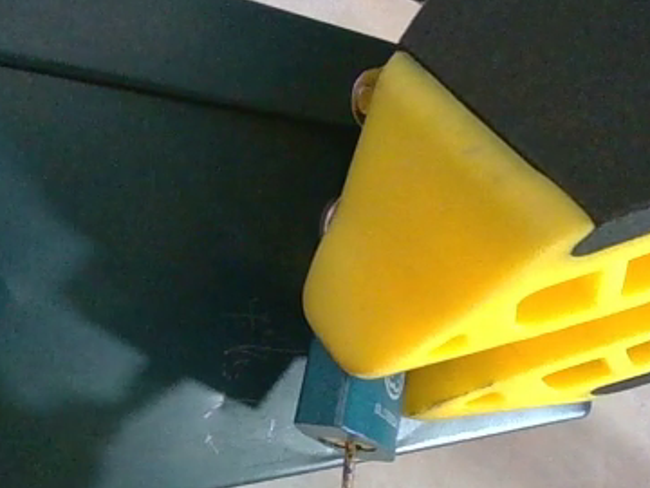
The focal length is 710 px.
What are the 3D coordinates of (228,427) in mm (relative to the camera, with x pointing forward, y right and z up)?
(103, -14, -27)

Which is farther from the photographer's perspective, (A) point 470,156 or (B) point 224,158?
(B) point 224,158

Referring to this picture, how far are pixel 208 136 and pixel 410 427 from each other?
0.187ft

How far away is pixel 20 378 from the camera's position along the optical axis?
0.284 ft

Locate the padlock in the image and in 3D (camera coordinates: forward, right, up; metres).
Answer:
(343, 405), at (0.092, 0.003, -0.021)

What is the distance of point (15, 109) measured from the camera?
86 mm

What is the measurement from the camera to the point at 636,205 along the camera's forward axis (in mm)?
67

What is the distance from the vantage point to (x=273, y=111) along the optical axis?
104 millimetres

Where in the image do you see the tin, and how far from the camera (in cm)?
(31, 268), 8.7 cm

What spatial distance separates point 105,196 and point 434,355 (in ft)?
0.152

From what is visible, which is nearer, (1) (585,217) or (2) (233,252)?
(1) (585,217)

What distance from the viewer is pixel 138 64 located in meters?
0.093

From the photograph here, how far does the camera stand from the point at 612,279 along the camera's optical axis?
0.074m

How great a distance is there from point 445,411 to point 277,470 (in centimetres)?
2.8

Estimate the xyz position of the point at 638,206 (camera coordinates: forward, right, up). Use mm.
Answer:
(67, 30, 3)

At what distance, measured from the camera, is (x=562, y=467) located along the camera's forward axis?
0.948 ft

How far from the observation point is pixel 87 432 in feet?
0.300

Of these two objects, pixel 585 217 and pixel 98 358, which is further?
pixel 98 358
